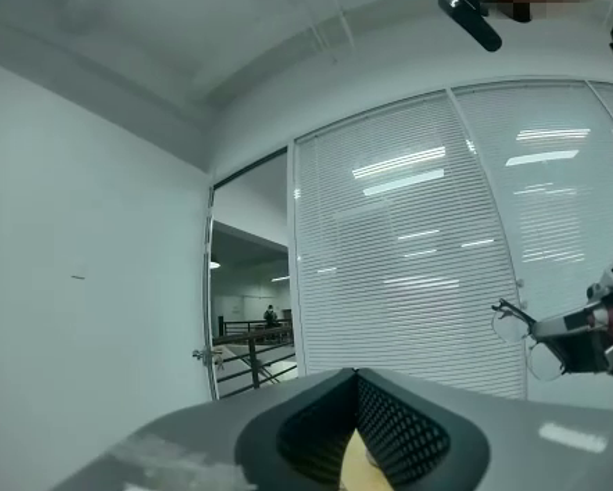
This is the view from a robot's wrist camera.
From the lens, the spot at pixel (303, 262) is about 46.9 in away.
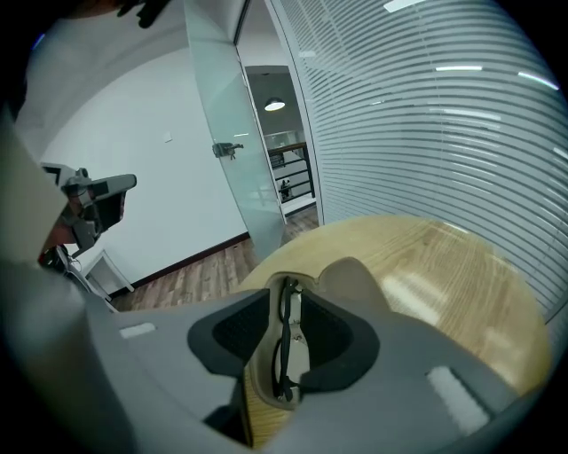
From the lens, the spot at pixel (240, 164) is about 31.7 in away.
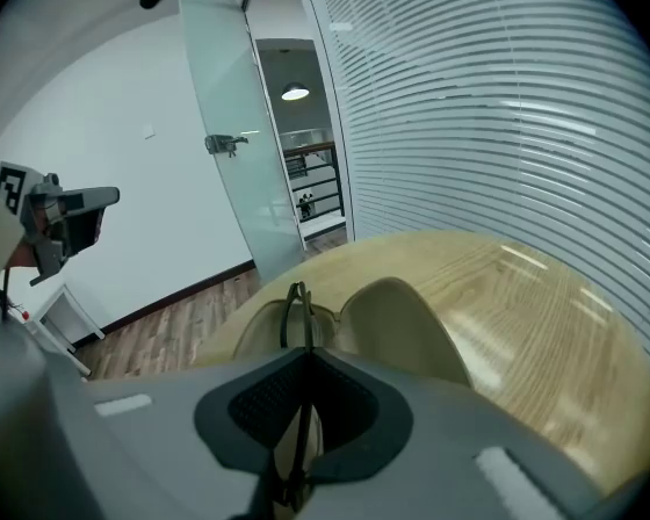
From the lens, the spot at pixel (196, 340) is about 38.9 in away.
